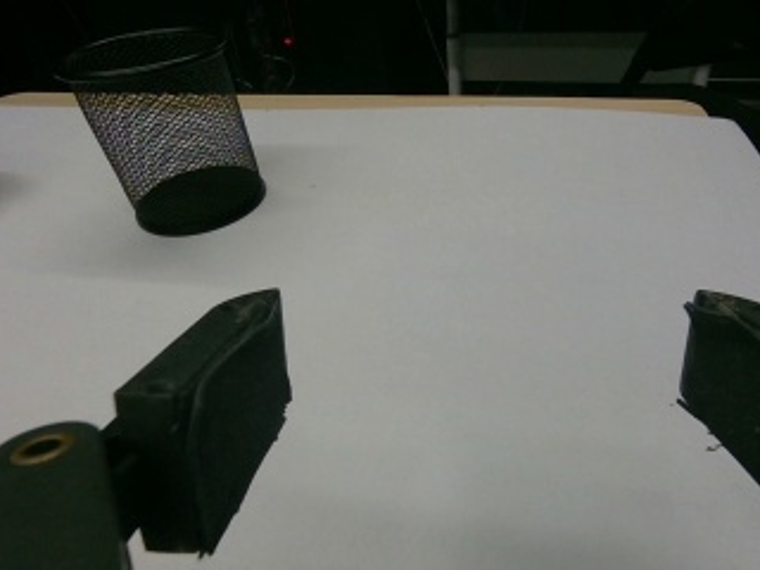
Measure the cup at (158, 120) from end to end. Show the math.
Actual span ≈ 12.7 cm
Edge pixels: (134, 33), (191, 235)
Apparent span = √((191 - 134)² + (235 - 33)²) = 210 px
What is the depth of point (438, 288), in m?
0.261
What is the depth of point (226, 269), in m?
0.284
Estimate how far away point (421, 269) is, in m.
0.274
